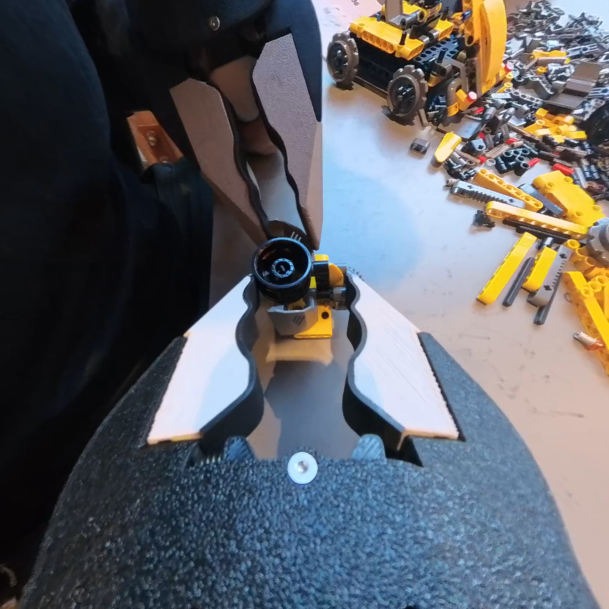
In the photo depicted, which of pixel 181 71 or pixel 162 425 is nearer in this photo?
pixel 162 425

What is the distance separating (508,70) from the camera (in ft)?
0.785

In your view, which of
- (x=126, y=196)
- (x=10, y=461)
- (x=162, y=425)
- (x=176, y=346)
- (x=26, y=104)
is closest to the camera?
(x=162, y=425)

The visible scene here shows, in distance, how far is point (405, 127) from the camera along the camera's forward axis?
0.816 ft

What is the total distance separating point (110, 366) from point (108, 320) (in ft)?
0.114

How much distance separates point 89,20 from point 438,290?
1.128 feet

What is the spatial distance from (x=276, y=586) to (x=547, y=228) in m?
0.267

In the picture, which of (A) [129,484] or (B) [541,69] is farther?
(B) [541,69]

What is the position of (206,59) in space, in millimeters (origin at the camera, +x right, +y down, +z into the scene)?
(-50, -126, 131)

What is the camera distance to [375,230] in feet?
0.663

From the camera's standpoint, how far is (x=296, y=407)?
15.2cm

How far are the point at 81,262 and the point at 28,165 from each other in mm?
55

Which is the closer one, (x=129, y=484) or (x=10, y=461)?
(x=129, y=484)

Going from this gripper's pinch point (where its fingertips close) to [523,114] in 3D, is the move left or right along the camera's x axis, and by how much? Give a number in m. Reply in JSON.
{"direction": "right", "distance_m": 0.208}

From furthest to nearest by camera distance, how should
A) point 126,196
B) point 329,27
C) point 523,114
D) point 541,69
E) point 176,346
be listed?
point 329,27 > point 541,69 > point 523,114 > point 126,196 > point 176,346

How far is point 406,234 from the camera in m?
0.200

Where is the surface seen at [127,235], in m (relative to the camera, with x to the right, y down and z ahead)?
(-0.136, -0.053, 0.195)

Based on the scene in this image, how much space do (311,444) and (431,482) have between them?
0.106 m

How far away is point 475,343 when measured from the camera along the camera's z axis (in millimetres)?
166

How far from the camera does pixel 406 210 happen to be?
8.24 inches

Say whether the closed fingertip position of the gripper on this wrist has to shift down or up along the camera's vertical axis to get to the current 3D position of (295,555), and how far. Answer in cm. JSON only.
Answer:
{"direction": "down", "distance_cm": 5.4}

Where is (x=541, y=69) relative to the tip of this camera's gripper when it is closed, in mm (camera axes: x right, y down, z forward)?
(252, -235, 118)

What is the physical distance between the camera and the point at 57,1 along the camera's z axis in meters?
0.143

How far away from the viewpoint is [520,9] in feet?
1.104

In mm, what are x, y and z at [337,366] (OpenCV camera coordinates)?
(21, 39, 161)

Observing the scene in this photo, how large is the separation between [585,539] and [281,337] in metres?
0.185

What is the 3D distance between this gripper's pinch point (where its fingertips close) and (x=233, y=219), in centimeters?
9.6
